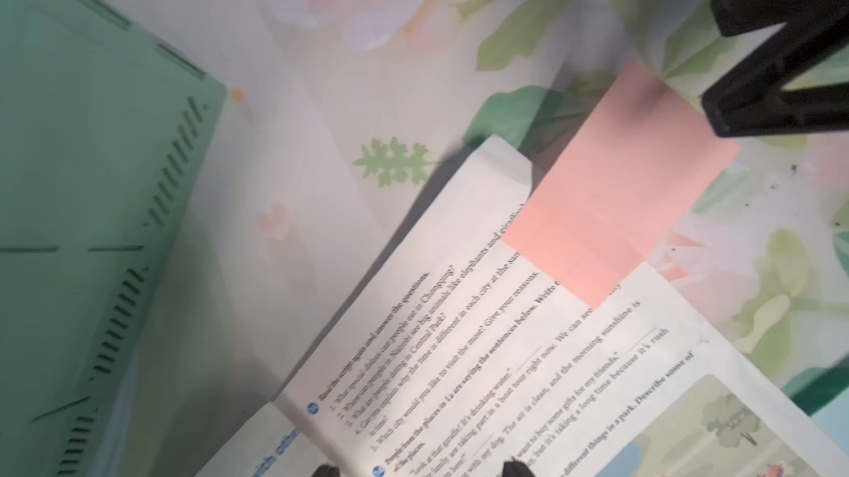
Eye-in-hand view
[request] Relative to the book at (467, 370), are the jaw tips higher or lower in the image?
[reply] The jaw tips are lower in the image.
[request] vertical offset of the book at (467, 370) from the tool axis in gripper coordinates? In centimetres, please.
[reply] It's 3.0 centimetres down.
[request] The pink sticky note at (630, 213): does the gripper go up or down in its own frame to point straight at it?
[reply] Move up.
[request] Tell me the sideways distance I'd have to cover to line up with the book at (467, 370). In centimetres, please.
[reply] My estimate is 2.0 centimetres to the right.
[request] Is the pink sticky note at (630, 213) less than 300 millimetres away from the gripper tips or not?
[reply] yes
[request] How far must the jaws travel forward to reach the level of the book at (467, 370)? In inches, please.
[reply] Approximately 2.4 inches.
